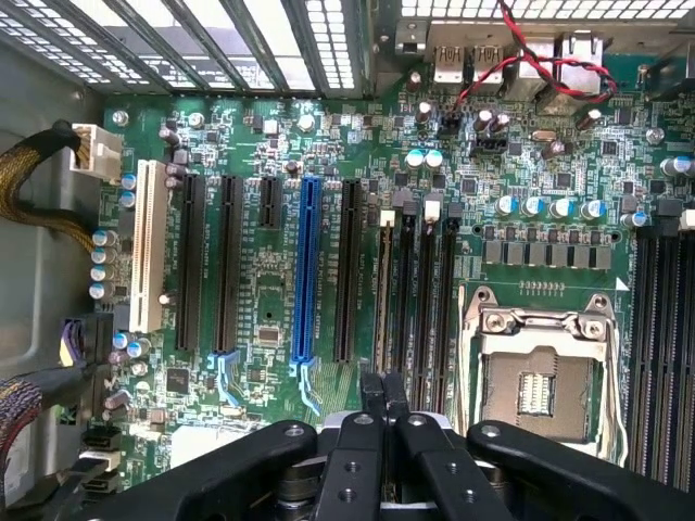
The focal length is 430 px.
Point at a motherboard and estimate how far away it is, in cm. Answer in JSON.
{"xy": [312, 243], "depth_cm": 20.8}
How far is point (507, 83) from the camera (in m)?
0.199
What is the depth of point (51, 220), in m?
0.199
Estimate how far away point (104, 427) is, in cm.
22.5
